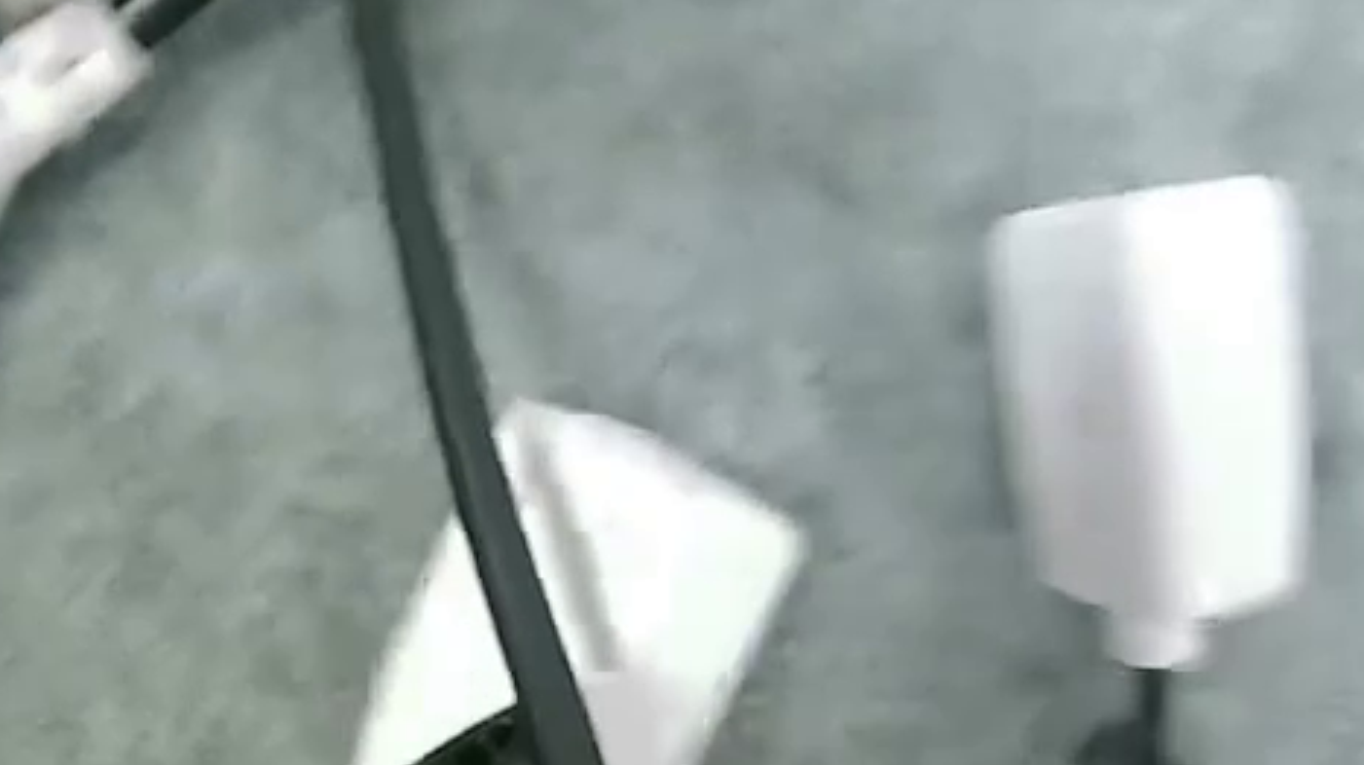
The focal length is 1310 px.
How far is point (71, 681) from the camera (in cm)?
14.2
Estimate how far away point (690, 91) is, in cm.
15.4
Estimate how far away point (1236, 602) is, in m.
0.151
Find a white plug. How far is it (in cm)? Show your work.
Location: (1146, 305)
Edge pixels: (1140, 190), (1166, 668)
Span in pixels = sqrt((1166 - 1140)^2 + (668 - 190)^2) = 479 px
Physical span: about 5.6 cm
Depth = focal length * physical span / span in pixels = 1310 * 5.6 / 479 = 15.3 cm
